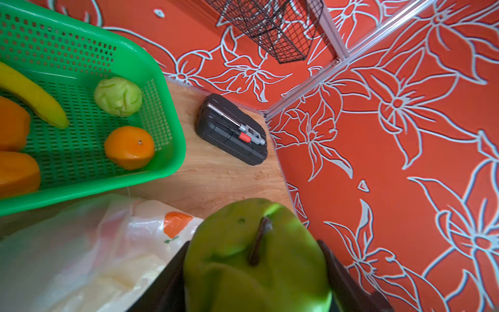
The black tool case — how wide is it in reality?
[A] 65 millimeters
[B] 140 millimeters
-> B
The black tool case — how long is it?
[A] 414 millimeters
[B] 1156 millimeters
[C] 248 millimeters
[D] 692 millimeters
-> C
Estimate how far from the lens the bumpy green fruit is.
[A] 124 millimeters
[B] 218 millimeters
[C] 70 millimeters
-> C
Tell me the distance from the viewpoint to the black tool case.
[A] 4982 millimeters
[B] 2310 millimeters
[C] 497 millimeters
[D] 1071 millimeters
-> C
